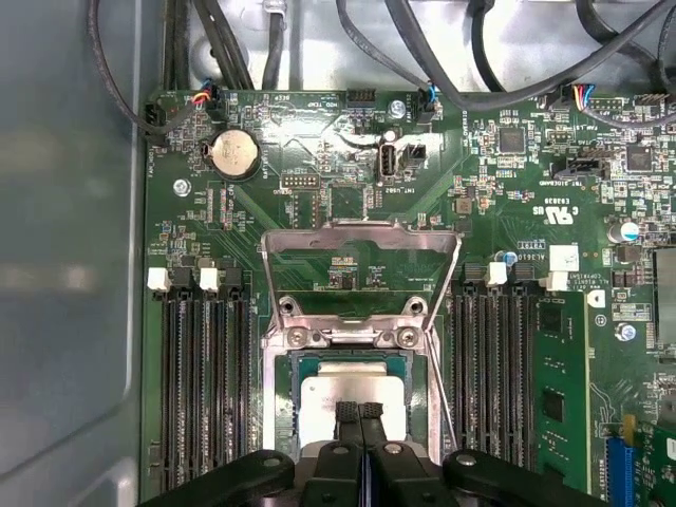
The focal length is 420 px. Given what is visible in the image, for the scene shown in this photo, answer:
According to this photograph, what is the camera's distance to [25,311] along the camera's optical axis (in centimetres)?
11.4

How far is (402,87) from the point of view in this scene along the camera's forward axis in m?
0.20

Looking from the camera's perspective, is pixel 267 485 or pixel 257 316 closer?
pixel 267 485

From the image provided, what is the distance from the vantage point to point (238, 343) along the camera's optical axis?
178 millimetres

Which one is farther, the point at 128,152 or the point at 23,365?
the point at 128,152

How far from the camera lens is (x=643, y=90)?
0.20 meters

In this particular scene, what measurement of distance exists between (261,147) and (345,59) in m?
0.06

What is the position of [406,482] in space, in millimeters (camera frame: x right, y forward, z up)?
(16, 92, -50)

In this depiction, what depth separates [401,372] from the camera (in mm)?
175

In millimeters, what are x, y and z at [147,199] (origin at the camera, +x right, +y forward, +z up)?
(-82, 183, 26)

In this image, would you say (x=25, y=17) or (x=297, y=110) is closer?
(x=25, y=17)

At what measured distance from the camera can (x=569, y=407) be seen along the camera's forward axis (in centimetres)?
15.6

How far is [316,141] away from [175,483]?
0.520 feet

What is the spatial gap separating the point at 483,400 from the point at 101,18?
0.21 meters

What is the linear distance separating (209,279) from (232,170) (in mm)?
48

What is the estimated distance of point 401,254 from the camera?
0.18 m

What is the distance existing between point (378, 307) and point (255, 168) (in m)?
0.08

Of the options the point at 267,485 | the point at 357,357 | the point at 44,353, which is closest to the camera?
the point at 267,485

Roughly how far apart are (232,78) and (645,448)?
0.24 meters

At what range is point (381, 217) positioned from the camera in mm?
183

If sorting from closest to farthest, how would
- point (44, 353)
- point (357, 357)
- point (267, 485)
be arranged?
point (267, 485) < point (44, 353) < point (357, 357)

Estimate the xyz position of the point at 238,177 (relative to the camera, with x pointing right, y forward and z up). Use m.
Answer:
(-0.042, 0.180, 0.034)

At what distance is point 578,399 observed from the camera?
0.500 feet
